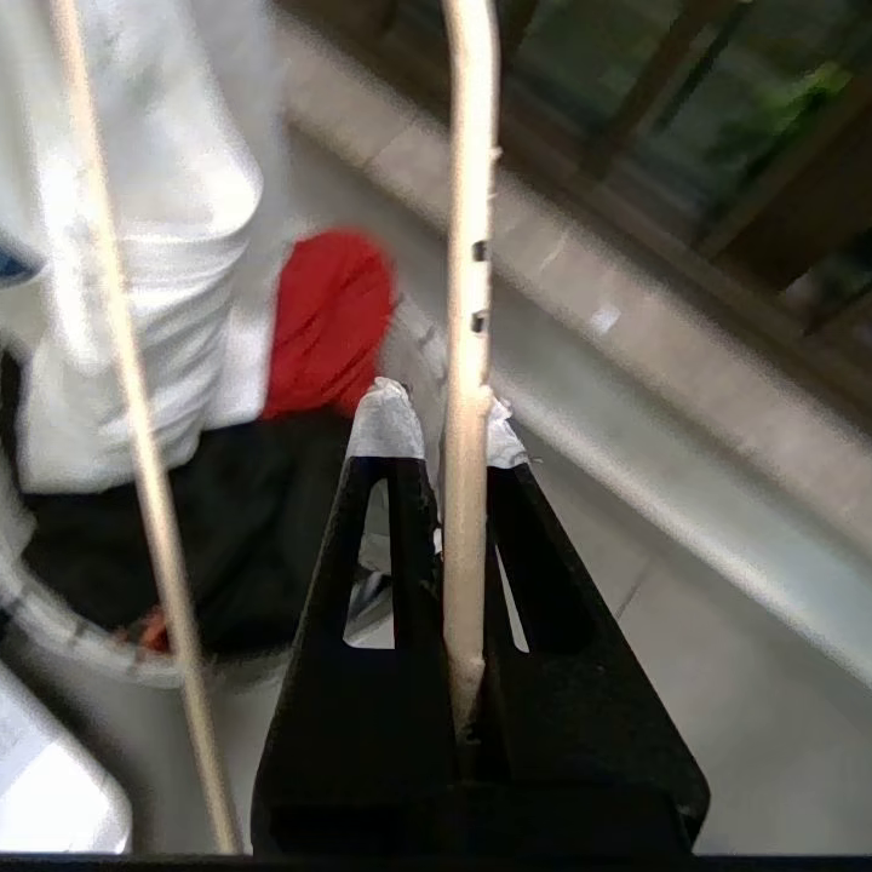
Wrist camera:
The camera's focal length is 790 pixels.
> What's the biggest dimension of the red cloth @ [336, 280]?
13.7 centimeters.
> Q: distance between the black garment @ [254, 488] and the red cloth @ [336, 280]?
16.5 centimeters.
